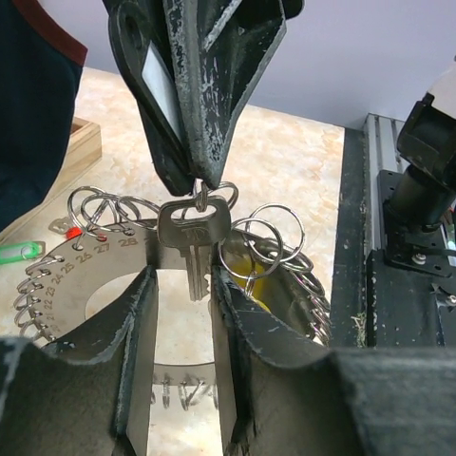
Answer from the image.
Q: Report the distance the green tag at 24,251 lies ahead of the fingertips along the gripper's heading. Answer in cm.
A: 14.3 centimetres in the pointing direction.
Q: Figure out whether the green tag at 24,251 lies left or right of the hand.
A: It's left for the green tag at 24,251.
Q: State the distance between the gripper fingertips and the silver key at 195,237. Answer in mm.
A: About 34 millimetres from the silver key at 195,237.
